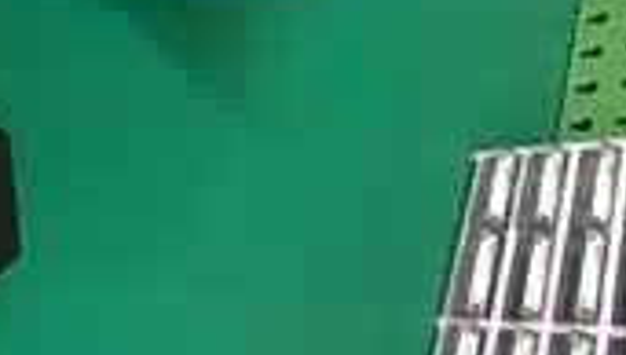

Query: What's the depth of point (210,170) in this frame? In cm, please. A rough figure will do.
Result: Point (210,170) has a depth from the camera of 47 centimetres.
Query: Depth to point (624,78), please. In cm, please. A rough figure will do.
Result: The z-distance from the camera to point (624,78) is 86 centimetres.
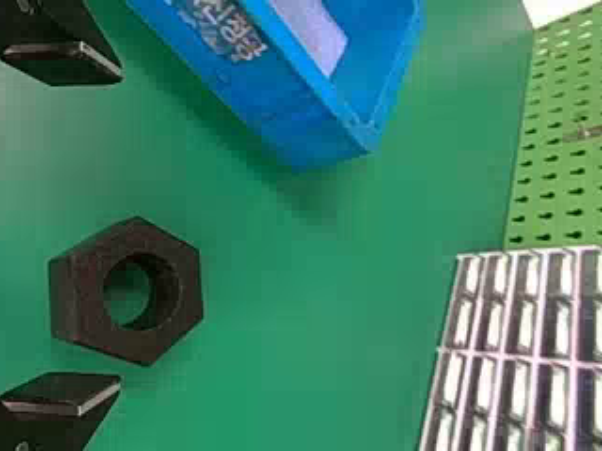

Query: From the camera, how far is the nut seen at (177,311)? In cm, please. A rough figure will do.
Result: From where the picture was taken, the nut seen at (177,311) is about 28 centimetres away.
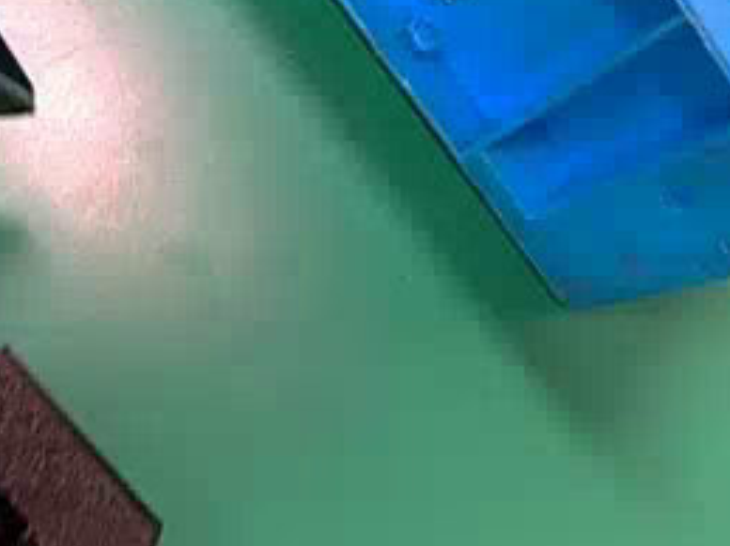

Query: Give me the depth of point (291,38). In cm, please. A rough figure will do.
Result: The depth of point (291,38) is 22 centimetres.
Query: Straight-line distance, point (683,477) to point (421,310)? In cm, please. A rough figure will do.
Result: A string stretched from point (683,477) to point (421,310) would measure 14 centimetres.
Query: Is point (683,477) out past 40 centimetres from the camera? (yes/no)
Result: No.
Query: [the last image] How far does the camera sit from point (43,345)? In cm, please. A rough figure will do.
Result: Point (43,345) is at a depth of 16 centimetres.
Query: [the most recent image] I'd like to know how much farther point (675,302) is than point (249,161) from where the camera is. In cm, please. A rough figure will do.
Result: Behind point (249,161), at a greater camera distance, sits point (675,302), by 8 centimetres.
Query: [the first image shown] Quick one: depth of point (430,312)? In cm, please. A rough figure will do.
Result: Point (430,312) has a depth from the camera of 65 centimetres.
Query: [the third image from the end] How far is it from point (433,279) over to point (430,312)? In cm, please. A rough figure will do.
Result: Measured point to point, point (433,279) and point (430,312) are 3 centimetres apart.
